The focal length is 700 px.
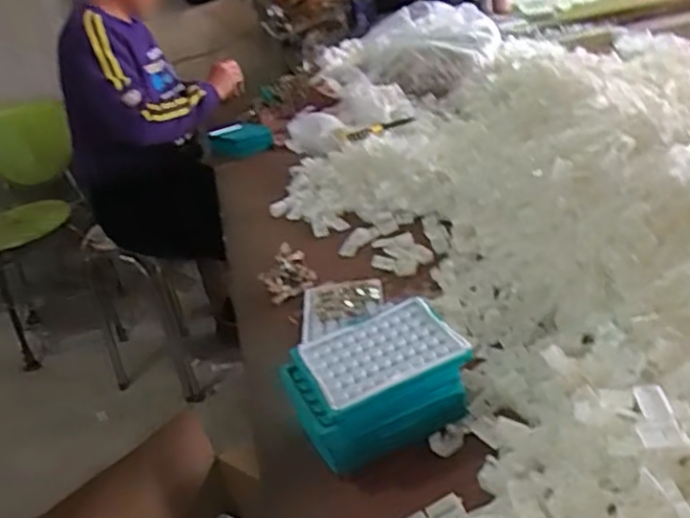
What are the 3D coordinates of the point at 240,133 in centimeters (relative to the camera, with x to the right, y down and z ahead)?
(-23.9, -28.7, 160.0)

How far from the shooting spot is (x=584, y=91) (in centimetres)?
112.1

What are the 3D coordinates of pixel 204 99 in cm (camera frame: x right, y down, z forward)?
(-34.7, -39.5, 173.5)

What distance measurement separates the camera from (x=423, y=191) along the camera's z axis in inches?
42.87

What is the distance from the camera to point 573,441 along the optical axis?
530mm

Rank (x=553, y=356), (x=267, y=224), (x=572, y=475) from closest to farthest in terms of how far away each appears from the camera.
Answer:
1. (x=572, y=475)
2. (x=553, y=356)
3. (x=267, y=224)

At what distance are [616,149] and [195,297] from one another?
2030 millimetres

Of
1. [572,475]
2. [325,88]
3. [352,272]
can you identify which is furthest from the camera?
[325,88]

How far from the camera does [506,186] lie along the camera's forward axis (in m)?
0.978

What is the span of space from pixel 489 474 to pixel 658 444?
0.136 meters

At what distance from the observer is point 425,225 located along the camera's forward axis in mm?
1038

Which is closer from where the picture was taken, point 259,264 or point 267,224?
point 259,264

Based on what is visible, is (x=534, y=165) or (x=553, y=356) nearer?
(x=553, y=356)

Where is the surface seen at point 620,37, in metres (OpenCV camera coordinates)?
(0.707, -0.567, 1.795)

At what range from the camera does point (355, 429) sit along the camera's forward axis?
0.570 meters

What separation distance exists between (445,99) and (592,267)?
986mm

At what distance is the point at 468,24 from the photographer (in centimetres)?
172.2

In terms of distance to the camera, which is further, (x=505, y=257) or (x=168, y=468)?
(x=168, y=468)

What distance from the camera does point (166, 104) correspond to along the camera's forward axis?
1659 millimetres

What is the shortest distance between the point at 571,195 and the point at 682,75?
55.0 centimetres

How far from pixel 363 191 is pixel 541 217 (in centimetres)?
37.1

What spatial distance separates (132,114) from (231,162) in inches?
11.53

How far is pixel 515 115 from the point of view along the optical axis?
4.015ft
